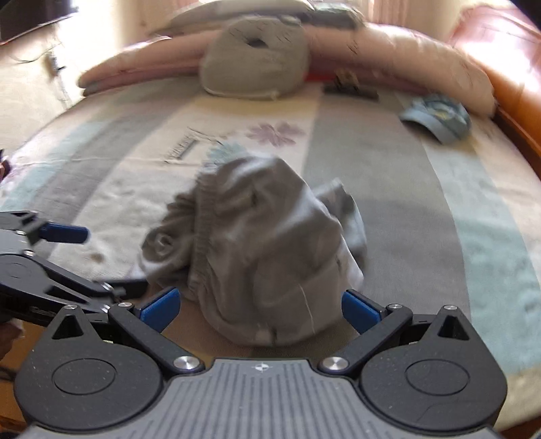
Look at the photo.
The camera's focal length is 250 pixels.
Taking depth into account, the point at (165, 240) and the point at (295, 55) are 0.620m apart.
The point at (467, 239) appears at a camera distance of 0.273m.
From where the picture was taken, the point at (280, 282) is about 0.196m away.
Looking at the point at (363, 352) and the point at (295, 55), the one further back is the point at (295, 55).
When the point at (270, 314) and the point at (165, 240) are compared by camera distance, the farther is the point at (165, 240).
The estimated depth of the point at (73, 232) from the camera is 0.203m.
